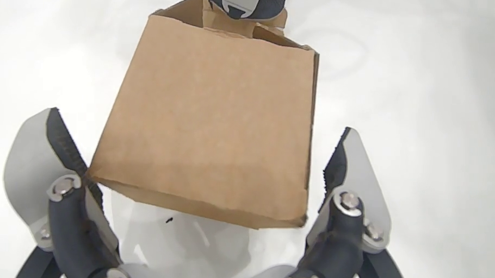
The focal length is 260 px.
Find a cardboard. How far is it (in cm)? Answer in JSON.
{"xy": [207, 131], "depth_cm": 9.8}
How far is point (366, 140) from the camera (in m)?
0.19
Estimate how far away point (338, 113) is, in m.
0.20
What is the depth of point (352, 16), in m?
0.24
